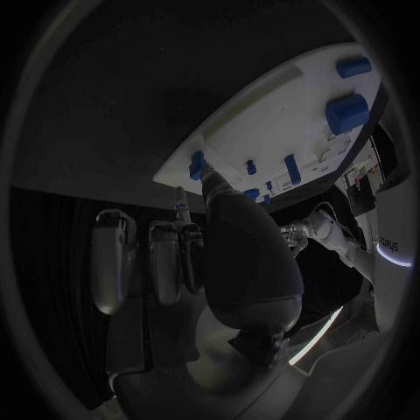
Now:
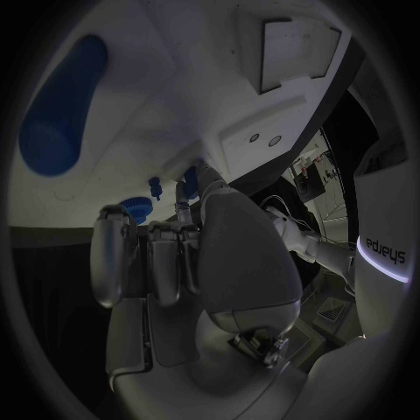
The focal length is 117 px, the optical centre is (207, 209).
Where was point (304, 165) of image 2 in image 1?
[358, 176]
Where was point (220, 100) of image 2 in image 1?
[305, 158]
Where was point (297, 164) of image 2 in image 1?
[350, 174]
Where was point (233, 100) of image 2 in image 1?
[309, 157]
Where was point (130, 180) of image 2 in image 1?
[262, 180]
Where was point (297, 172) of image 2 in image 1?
[351, 183]
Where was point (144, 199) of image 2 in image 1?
[258, 189]
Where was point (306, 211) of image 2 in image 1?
[356, 225]
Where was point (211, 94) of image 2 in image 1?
[303, 157]
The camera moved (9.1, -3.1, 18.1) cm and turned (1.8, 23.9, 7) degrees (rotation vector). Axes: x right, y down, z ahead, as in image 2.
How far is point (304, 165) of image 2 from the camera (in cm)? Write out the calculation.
In image 1: (358, 176)
Lens distortion: too large to triangulate
Depth by eye: about 115.7 cm
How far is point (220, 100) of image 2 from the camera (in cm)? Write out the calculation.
In image 1: (305, 158)
Lens distortion: too large to triangulate
Depth by eye: about 7.6 cm
